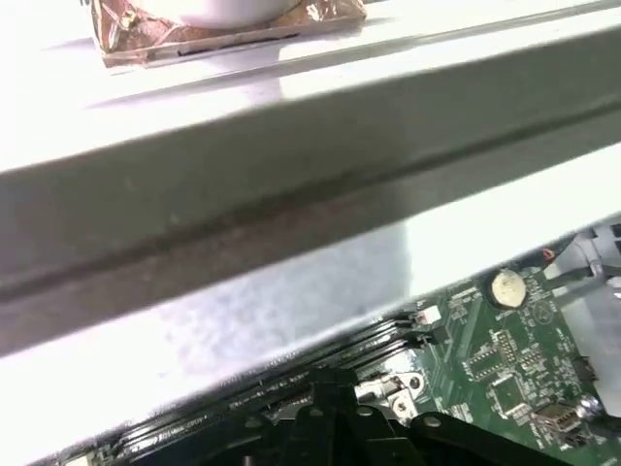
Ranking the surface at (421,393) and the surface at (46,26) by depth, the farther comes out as the surface at (46,26).
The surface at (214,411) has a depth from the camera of 16.3 cm.
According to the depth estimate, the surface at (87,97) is 25.3 cm from the camera.
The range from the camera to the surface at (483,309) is 20.1 cm.
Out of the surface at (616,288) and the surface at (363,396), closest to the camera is the surface at (363,396).
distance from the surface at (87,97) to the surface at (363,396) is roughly 25.2 cm
